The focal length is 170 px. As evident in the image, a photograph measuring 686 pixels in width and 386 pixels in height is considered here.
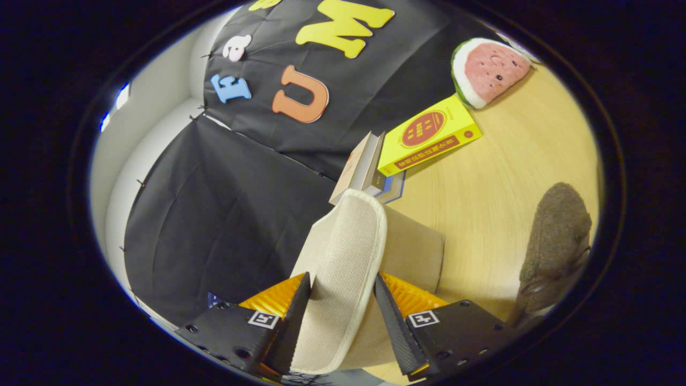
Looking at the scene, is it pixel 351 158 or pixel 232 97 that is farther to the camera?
pixel 232 97

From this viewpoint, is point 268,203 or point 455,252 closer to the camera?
point 455,252

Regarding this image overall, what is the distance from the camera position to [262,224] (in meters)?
0.925

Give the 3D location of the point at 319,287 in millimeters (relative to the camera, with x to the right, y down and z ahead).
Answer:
(-22, 80, 114)

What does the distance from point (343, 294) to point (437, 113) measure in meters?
0.453

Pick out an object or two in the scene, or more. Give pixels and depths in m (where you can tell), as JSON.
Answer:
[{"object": "beige shoe", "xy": [343, 268], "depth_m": 0.120}, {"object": "wooden table", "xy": [498, 187]}, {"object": "brown shoe", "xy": [557, 246]}, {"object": "small white square marker", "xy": [263, 320]}]

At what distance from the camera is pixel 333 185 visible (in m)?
1.083

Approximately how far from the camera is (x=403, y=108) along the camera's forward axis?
1.957 feet

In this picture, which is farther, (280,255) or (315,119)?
(280,255)

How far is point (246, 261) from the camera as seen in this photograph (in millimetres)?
823

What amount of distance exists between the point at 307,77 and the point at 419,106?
52.5cm

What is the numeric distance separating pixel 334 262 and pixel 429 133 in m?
0.361

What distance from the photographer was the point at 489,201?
0.604 ft

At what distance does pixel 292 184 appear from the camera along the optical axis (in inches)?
40.54

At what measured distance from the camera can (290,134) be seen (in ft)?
3.080

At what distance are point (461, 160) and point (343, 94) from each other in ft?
1.982

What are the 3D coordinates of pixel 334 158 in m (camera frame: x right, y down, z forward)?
(-0.078, -0.245, 0.981)

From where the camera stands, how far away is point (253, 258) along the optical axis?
844 mm
